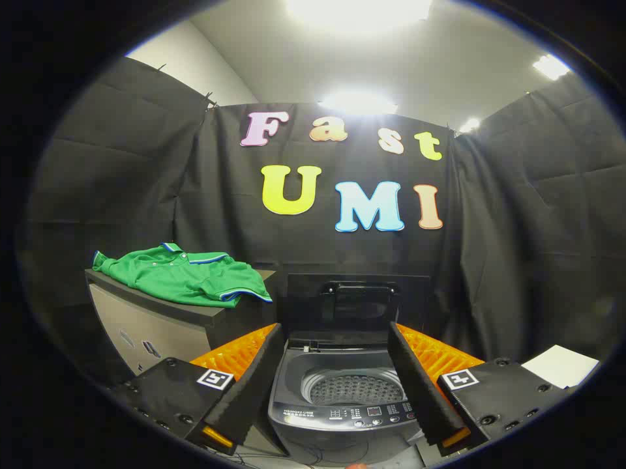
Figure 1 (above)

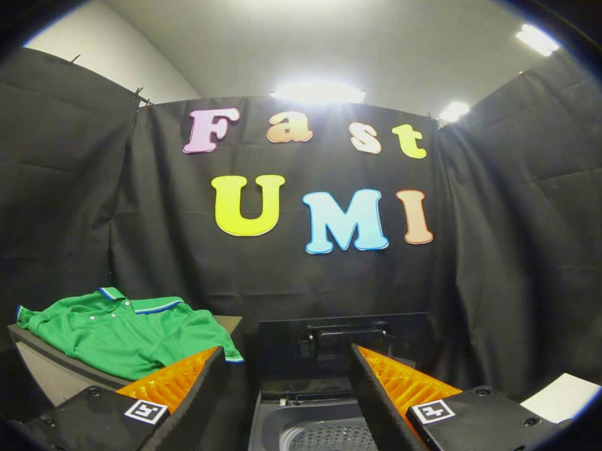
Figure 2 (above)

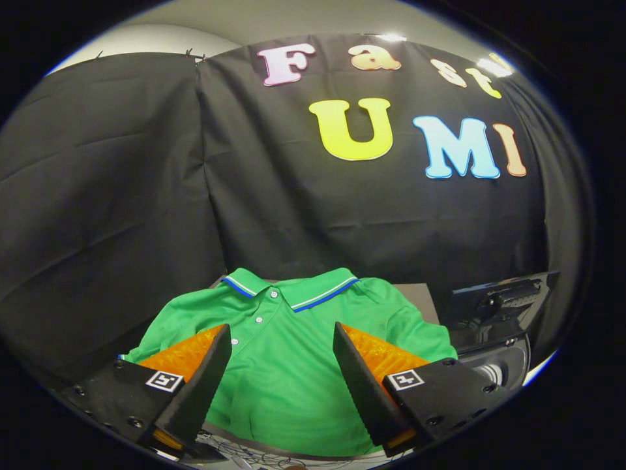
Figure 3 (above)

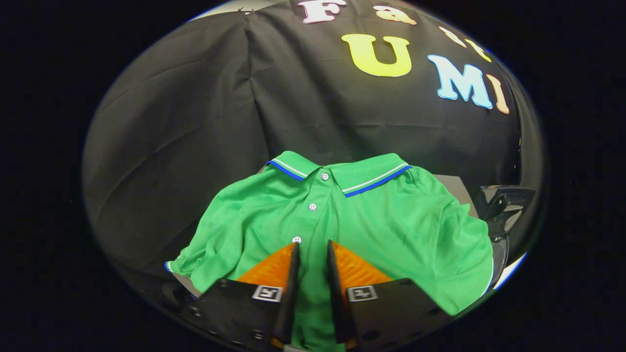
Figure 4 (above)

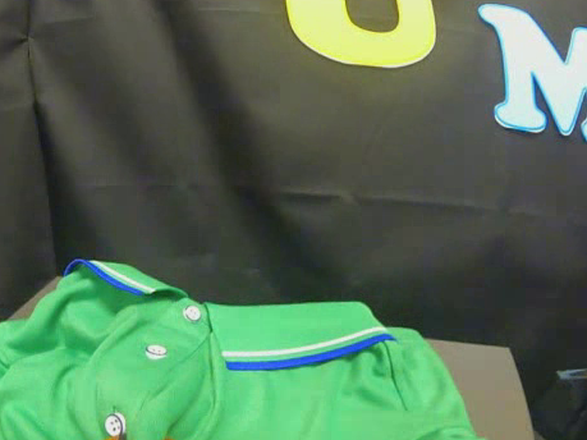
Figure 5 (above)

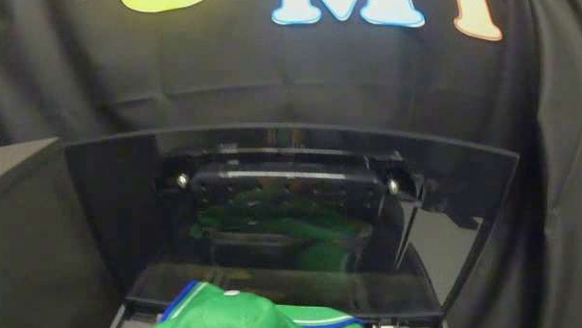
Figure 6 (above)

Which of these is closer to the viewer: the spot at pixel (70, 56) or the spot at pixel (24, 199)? spot at pixel (24, 199)
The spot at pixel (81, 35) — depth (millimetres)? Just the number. 663
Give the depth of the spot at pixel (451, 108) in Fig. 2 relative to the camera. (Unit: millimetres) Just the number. 2444
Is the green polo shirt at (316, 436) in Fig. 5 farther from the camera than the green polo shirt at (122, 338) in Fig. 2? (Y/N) N.
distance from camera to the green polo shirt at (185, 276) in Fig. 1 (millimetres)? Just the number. 343
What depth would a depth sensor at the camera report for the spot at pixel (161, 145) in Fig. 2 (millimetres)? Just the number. 1053
